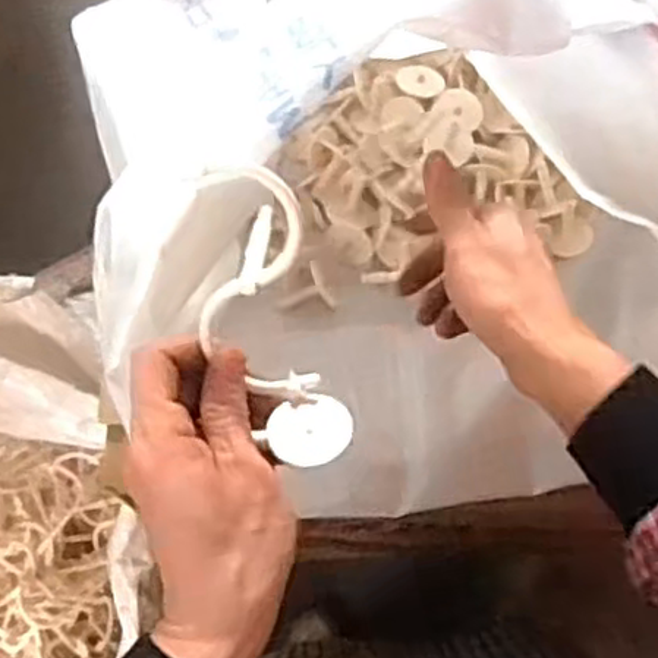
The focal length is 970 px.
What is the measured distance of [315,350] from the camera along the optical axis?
67.1 cm

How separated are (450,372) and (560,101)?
0.19 m

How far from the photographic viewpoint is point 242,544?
0.38m

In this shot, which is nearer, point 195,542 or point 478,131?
point 195,542

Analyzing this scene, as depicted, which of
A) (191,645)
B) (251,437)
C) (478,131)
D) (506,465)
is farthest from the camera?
(478,131)

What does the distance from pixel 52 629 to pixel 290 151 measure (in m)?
0.74

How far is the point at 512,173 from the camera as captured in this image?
2.349ft

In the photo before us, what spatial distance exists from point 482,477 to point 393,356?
100mm

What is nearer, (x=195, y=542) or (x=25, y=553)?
(x=195, y=542)

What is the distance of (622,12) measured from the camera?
1.580 ft

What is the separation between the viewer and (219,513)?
1.257 feet

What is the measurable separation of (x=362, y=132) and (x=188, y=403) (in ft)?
1.19

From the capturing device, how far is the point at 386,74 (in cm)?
71.8

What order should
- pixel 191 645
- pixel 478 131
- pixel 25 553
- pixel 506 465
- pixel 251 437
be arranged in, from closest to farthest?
pixel 191 645 < pixel 251 437 < pixel 506 465 < pixel 478 131 < pixel 25 553

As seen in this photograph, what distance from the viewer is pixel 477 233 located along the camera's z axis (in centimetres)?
46.2

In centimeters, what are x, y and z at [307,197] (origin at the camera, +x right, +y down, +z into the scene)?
(-1.6, -9.7, 71.1)

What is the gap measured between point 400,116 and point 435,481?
0.883 ft

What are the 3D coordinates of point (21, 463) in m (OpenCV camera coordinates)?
(-0.385, 0.168, 1.225)

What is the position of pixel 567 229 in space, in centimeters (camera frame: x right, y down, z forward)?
(17.3, -7.2, 69.4)

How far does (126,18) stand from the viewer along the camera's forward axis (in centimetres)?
71.2

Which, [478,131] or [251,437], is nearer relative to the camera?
[251,437]

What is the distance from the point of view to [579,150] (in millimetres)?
596

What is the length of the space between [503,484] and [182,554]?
0.32m
